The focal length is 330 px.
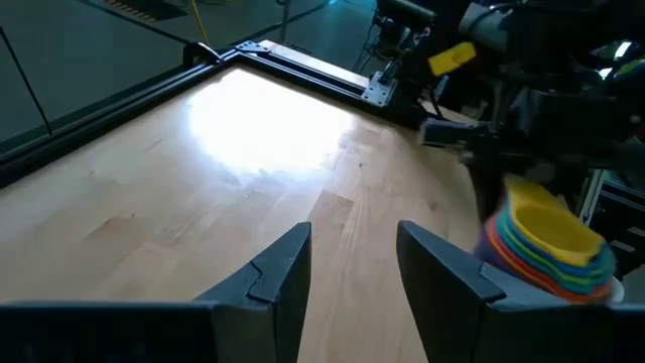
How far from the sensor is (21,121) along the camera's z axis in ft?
5.451

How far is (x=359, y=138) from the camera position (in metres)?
0.601

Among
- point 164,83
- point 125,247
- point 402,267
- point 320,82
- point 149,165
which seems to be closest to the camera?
point 402,267

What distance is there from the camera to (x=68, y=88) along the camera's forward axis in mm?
1961

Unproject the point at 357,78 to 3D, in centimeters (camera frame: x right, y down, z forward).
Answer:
(7.8, -26.0, 79.6)

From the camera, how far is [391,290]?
1.207 feet

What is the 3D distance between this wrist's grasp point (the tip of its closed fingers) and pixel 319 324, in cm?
23.9

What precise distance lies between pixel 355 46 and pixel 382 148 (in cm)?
319.9

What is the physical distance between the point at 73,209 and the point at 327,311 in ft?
0.949

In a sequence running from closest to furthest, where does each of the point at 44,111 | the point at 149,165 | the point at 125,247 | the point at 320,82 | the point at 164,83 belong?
the point at 125,247 → the point at 149,165 → the point at 164,83 → the point at 320,82 → the point at 44,111

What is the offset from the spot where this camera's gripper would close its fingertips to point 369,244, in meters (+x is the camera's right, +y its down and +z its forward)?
(0.045, 0.056, 0.302)

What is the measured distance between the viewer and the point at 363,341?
31.5 cm

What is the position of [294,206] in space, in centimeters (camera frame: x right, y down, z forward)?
(-4.0, 2.8, 43.0)

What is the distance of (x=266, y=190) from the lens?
17.33 inches

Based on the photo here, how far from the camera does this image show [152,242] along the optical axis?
1.111ft

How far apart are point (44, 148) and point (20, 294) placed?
18.3cm

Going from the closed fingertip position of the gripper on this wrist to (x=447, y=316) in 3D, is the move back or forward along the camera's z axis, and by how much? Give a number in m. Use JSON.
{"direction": "back", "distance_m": 0.038}

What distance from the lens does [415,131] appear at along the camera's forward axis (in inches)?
26.69

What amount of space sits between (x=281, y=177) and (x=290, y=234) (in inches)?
14.79

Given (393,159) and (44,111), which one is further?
(44,111)

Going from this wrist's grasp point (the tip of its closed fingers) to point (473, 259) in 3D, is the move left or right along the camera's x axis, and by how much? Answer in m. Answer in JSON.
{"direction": "right", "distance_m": 0.025}

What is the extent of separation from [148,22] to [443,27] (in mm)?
3238

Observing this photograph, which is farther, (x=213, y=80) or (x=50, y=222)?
(x=213, y=80)

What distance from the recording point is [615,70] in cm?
50.4

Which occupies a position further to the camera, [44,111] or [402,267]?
[44,111]

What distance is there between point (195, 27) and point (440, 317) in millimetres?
3647

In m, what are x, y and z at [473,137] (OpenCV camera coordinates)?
(0.126, -0.040, 0.276)
